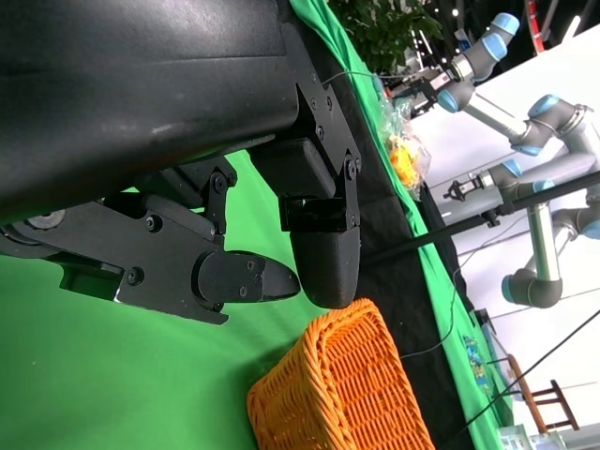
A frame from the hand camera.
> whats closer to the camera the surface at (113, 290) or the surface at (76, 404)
The surface at (113, 290).
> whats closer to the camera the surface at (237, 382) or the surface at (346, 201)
The surface at (346, 201).
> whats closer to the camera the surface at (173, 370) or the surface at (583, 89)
The surface at (173, 370).
